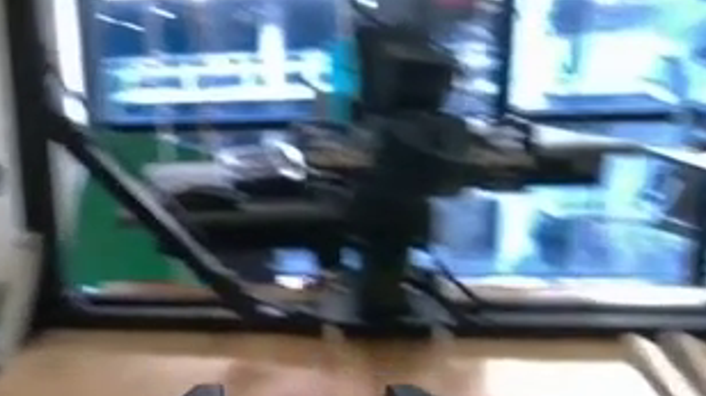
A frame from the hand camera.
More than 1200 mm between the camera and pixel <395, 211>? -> no
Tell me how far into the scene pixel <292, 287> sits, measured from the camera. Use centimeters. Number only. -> 87.8
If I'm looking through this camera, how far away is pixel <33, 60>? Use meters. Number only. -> 0.696
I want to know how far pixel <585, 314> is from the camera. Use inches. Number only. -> 30.3
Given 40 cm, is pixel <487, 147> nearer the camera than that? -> no
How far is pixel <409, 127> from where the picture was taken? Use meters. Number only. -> 0.582
